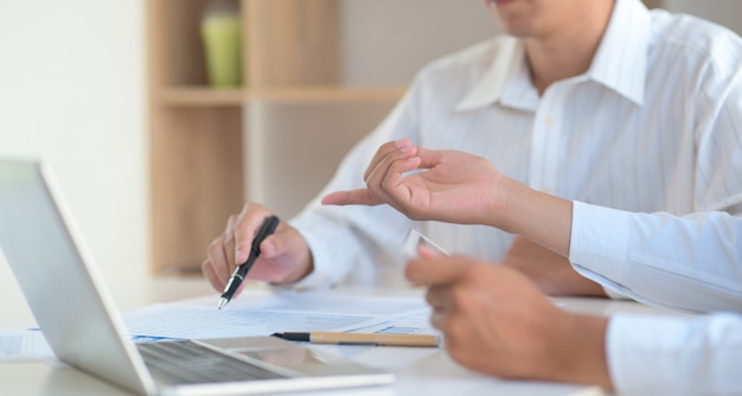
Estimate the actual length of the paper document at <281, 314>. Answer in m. 0.30 meters
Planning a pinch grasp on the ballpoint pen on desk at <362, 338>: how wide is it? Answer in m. 0.01 meters
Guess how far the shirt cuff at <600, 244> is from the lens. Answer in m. 1.45 meters
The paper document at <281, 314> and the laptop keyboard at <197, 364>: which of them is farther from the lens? The paper document
